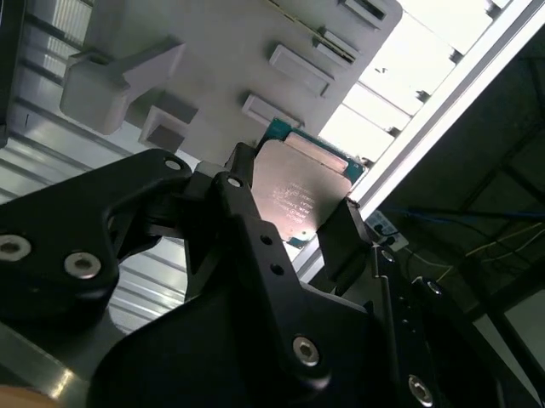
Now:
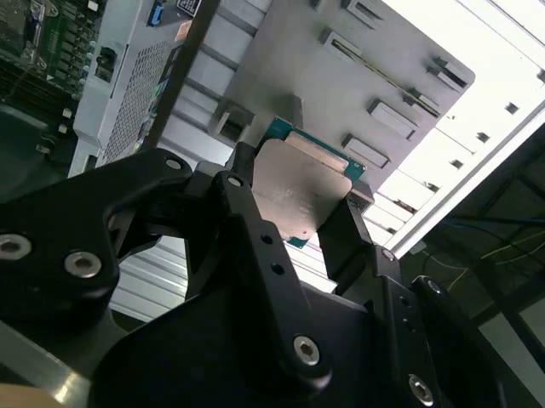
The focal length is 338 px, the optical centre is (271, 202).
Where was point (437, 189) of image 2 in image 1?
[373, 164]
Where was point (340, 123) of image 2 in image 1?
[236, 77]
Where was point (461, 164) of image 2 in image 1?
[398, 132]
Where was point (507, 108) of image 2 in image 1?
[452, 57]
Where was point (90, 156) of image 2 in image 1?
out of view
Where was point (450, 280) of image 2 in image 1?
[435, 279]
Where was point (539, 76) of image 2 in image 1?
[488, 12]
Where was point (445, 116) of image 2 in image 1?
[371, 66]
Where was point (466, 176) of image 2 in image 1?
[405, 146]
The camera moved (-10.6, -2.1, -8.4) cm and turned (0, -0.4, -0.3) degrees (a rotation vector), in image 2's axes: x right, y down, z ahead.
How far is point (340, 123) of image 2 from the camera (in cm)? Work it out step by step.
Same point in image 1: (236, 77)
Lens distortion: small
Corrected for the turn = (236, 77) rotated by (0, 0.4, 0.3) degrees = (239, 77)
Disparity in x = 239 - 340 = -101 px
Pixels from centre = 239 - 271 = -32 px
Depth = (focal length * move right - pixels from centre * move ahead) / disparity = (338 * (-10.6) - (-32) * (-8.4)) / (-101) = (-3582.8 - 268.8) / (-101) = -3851.6 / (-101) = 38.1 cm
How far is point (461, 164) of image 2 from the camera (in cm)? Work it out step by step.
Same point in image 1: (398, 132)
Lens distortion: small
Corrected for the turn = (398, 132) rotated by (0, 0.4, 0.3) degrees = (401, 132)
Disparity in x = 401 - 461 = -60 px
Pixels from centre = 401 - 271 = 130 px
Depth = (focal length * move right - pixels from centre * move ahead) / disparity = (338 * (-10.6) - 130 * (-8.4)) / (-60) = (-3582.8 - (-1092)) / (-60) = -2490.8 / (-60) = 41.5 cm
